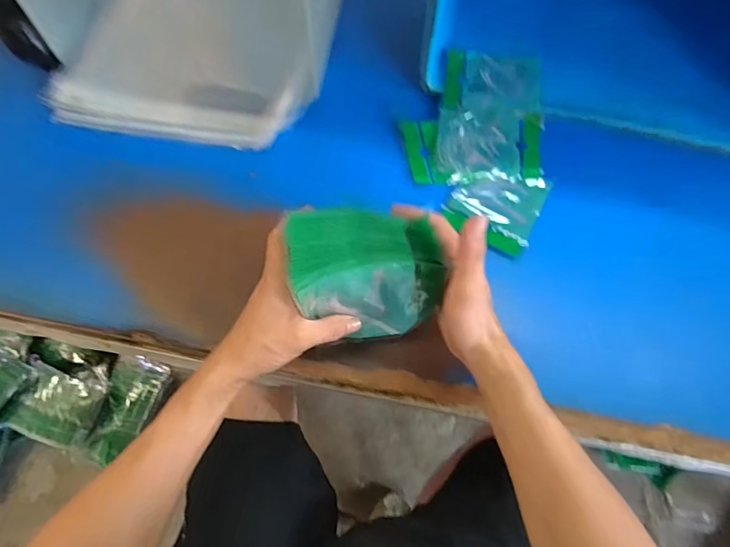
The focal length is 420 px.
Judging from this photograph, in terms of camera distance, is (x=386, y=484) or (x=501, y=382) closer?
(x=501, y=382)

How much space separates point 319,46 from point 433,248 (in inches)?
13.78

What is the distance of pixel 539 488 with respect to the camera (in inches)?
12.34

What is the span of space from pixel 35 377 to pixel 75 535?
892 mm

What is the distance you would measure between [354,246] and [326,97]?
288 millimetres

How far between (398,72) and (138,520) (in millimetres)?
571

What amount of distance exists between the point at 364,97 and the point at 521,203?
24.7 centimetres

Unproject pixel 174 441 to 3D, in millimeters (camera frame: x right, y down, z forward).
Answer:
(-155, 137, 341)

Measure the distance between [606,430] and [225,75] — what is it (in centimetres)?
77.0

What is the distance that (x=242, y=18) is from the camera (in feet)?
2.37

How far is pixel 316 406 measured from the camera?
41.47 inches

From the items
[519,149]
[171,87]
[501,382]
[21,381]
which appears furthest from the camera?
[21,381]

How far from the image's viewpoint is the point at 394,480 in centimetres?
103.1

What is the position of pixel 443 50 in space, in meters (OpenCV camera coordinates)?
(0.113, -0.320, 0.601)

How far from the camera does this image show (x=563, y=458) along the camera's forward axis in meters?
0.31

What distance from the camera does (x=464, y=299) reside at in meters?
0.33

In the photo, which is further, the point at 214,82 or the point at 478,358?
the point at 214,82

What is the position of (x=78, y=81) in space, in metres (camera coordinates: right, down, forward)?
(-0.388, -0.260, 0.565)

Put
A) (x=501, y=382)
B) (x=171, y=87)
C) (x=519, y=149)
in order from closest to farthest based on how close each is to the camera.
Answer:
(x=501, y=382) < (x=519, y=149) < (x=171, y=87)

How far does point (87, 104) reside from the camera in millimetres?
580

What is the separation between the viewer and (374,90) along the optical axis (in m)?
0.56

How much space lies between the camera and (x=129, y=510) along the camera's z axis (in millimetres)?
320

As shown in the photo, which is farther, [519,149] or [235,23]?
[235,23]
